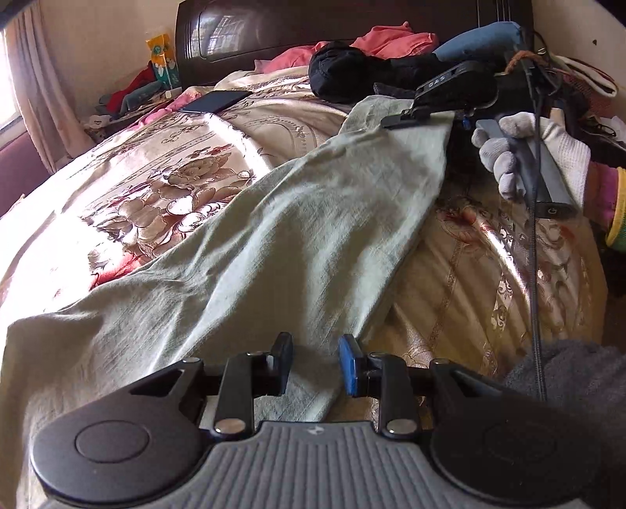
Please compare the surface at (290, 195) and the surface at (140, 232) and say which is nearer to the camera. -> The surface at (290, 195).
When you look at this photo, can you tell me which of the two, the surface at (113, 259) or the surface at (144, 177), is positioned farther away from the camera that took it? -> The surface at (144, 177).
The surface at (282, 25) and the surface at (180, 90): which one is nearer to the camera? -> The surface at (282, 25).
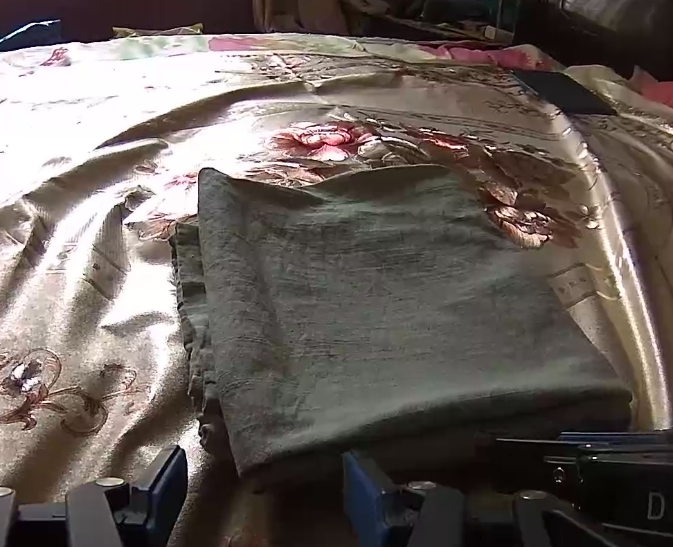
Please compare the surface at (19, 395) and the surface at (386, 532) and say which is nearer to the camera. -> The surface at (386, 532).
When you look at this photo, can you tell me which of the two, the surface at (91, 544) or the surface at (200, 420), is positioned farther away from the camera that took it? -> The surface at (200, 420).
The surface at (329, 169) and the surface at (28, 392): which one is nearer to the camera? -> The surface at (28, 392).
